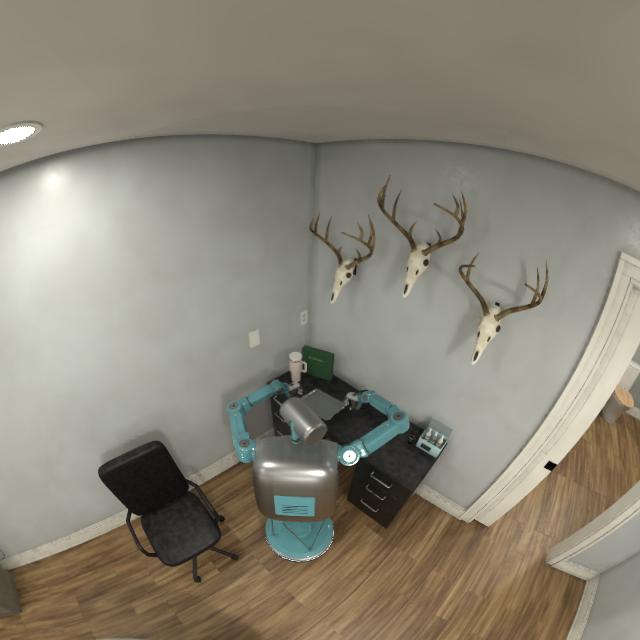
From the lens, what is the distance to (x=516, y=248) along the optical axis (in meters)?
0.967

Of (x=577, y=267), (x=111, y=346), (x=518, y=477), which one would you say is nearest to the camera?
(x=577, y=267)

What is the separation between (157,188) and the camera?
3.332 ft

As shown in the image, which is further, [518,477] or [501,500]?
[501,500]

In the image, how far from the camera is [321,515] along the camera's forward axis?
1036mm

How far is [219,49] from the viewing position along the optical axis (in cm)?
29.5

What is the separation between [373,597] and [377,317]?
1958mm

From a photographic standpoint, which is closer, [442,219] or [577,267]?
[577,267]

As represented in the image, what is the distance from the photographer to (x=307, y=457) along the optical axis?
1040mm

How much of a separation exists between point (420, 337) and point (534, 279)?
0.727 m

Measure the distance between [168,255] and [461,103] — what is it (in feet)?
4.436

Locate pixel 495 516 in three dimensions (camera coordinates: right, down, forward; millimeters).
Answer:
(1358, 1520, 1416)

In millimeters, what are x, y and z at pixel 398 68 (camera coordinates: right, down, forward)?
(162, -520, 378)

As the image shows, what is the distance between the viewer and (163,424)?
148.3 centimetres

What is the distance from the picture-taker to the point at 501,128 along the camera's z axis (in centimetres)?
59.0

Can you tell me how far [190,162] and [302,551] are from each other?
90.00 inches

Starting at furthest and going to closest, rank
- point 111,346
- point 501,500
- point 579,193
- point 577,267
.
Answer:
point 501,500 > point 111,346 > point 577,267 > point 579,193

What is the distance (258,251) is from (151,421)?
4.157 ft

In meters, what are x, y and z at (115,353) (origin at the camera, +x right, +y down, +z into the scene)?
(-1.058, 0.173, 1.133)

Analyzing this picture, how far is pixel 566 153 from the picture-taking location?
546 mm

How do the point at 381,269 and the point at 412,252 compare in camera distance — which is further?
the point at 381,269

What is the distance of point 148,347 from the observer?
1.272m

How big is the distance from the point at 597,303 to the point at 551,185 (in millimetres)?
538
